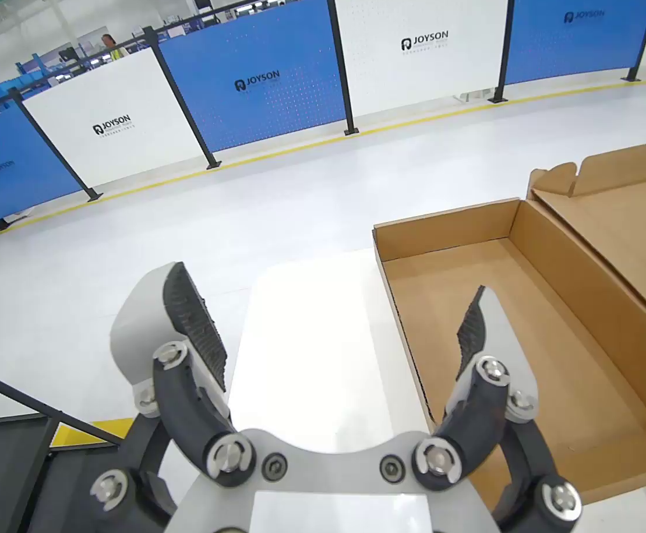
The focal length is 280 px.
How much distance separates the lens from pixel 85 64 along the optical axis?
209.3 cm

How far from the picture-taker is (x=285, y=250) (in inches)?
61.86

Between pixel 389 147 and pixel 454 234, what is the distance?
2.058 metres

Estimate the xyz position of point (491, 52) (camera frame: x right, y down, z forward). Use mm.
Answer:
(1401, -1790, 2217)

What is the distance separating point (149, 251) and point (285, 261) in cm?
97.8

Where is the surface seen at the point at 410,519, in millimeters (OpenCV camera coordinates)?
(17, 49, 50)

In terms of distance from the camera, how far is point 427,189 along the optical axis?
1.721 m

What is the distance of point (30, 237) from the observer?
7.669 feet

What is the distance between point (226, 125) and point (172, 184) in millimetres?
721

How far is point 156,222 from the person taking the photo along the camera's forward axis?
2064 mm

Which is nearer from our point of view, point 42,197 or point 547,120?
point 547,120

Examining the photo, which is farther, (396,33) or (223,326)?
(396,33)

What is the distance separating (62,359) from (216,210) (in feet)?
4.045

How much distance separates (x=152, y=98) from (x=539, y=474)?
300.7 centimetres

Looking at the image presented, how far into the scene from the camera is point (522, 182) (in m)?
1.594

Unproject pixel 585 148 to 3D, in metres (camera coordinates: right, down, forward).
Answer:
(1.730, -0.785, 1.718)

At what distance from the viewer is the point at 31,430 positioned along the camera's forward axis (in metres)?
0.468

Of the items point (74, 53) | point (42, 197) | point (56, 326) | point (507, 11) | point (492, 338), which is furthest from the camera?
point (74, 53)

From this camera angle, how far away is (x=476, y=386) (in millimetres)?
75

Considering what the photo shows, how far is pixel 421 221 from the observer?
374mm

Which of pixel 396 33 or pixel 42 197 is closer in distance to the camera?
pixel 396 33

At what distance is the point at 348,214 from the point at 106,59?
7.528 feet

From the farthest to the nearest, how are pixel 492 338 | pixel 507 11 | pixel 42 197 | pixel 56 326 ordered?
pixel 42 197 → pixel 507 11 → pixel 56 326 → pixel 492 338
